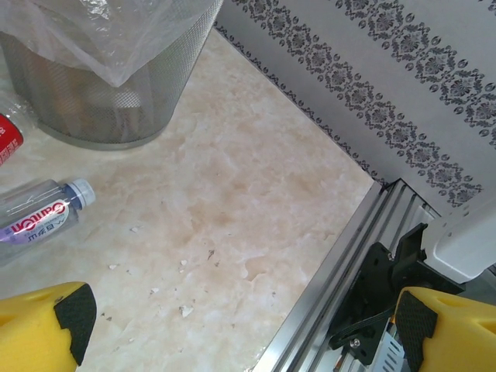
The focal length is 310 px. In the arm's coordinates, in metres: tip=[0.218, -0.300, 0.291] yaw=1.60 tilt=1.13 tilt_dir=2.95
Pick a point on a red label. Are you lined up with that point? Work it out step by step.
Red label: pixel (11, 137)
Spot straight below the gripper: below the image
Offset right in the image ≈ -0.172 m
Offset up in the image ≈ 0.207 m
Image right, in the arm's axes = (cos(yaw), sin(yaw)) = (cos(1.60), sin(1.60)) = (-0.029, 1.000)
Image up, in the arm's axes = (-sin(yaw), cos(yaw)) = (-1.000, -0.029)
Move = offset right * image right + offset up * image up = -0.172 * (-0.029, 1.000) + 0.207 * (-1.000, -0.029) = (-0.202, -0.178) m
Target = tip + move = (0.218, -0.300) + (-0.202, -0.178) = (0.016, -0.478) m
Length of the move = sqrt((-0.202)^2 + (-0.178)^2) = 0.269 m
Lined up (within 0.02 m)? 0.269 >= 0.02, so no
